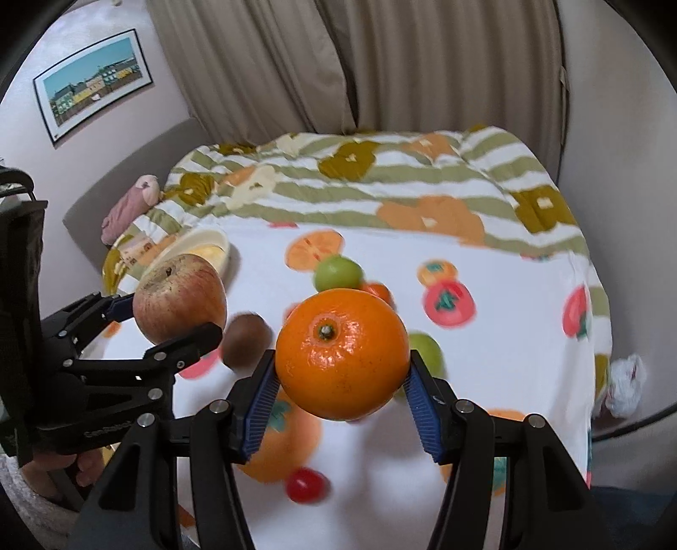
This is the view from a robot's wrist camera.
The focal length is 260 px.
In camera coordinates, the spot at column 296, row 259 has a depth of 361 mm.
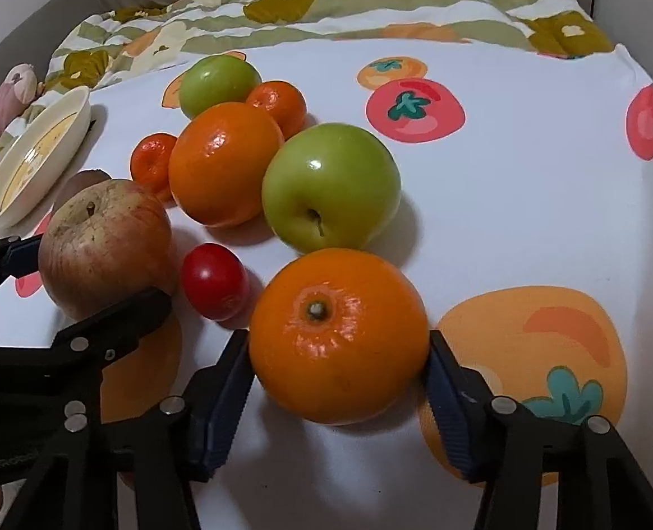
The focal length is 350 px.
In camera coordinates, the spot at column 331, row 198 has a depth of 115 mm.
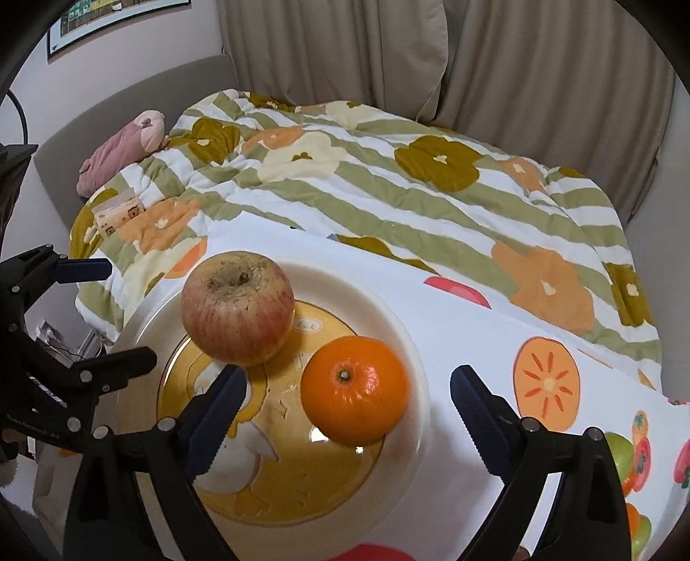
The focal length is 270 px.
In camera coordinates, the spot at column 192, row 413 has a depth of 73 mm.
